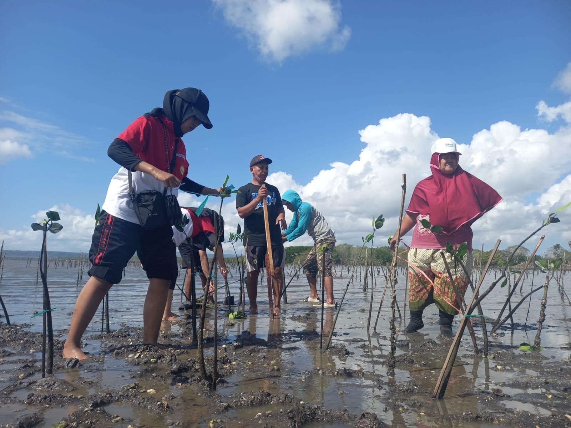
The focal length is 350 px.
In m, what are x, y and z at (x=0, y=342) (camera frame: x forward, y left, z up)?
(3.05, 2.45, -1.11)

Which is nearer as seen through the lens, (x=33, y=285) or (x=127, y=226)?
(x=127, y=226)

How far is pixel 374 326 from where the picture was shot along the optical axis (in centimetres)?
363

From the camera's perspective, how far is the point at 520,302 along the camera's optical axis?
3.21 meters

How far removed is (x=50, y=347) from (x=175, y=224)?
42.2 inches

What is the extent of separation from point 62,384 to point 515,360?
9.96ft

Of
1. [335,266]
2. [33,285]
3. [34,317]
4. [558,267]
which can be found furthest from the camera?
[335,266]

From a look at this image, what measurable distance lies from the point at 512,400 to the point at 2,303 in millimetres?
4680

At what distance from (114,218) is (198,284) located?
7.11 meters

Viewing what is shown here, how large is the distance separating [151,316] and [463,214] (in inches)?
118

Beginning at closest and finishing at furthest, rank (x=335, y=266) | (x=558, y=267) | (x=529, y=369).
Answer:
(x=529, y=369)
(x=558, y=267)
(x=335, y=266)

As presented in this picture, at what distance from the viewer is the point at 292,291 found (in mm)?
8781

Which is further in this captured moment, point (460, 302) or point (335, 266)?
point (335, 266)

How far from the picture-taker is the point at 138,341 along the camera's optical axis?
306 cm

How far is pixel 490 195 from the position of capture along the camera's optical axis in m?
3.54

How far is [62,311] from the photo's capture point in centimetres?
477

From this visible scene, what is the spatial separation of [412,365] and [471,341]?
48.9 inches

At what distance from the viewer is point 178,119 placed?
2.86 m

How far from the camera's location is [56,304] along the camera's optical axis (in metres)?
5.58

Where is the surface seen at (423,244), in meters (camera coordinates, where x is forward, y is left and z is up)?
(3.70, -1.44, -0.32)

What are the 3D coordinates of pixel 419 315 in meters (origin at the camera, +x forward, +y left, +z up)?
(3.65, -1.38, -1.05)

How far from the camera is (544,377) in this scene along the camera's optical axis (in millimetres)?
2256

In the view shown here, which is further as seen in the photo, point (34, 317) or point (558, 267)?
point (34, 317)
